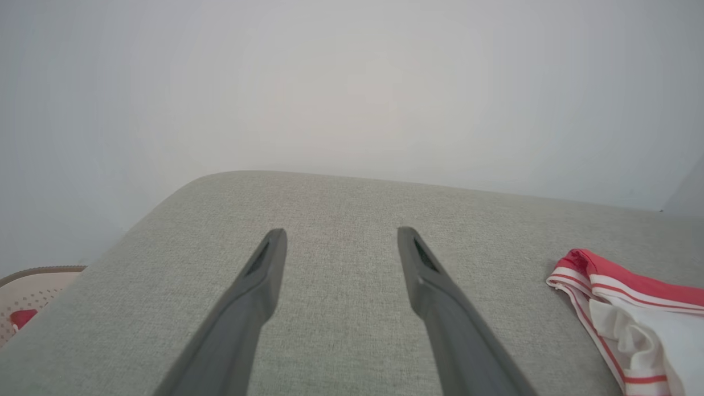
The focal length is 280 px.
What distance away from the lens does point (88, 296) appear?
239 millimetres

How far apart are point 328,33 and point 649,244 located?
0.54m

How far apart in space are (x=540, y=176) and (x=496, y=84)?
23.6 cm

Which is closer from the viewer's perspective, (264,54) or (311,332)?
(311,332)

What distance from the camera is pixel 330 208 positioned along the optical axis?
363 mm

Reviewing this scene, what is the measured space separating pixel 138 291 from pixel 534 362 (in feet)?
1.08

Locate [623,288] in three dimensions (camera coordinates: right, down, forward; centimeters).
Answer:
(22.2, 7.4, 22.7)

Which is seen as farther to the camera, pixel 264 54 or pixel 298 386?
pixel 264 54

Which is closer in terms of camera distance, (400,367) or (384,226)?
(400,367)

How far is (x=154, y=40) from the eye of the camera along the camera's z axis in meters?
0.49

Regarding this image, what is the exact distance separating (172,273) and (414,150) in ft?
1.55

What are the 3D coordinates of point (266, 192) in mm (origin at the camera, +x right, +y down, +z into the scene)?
(-122, -8, 394)

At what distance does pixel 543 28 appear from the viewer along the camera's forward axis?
1.509 feet

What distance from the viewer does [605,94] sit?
0.52m

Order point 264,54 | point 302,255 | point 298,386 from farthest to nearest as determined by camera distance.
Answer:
1. point 264,54
2. point 302,255
3. point 298,386

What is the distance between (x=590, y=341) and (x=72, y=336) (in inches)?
16.03

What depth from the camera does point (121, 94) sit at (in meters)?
0.55

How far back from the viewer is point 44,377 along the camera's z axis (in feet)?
0.59

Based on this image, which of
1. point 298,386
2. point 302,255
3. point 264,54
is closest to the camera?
point 298,386

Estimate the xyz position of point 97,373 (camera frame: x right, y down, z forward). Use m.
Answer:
(-0.178, 0.123, 0.186)

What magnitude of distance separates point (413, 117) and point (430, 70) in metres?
0.09

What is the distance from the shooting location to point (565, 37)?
0.47 metres

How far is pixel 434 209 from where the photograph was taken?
367 millimetres
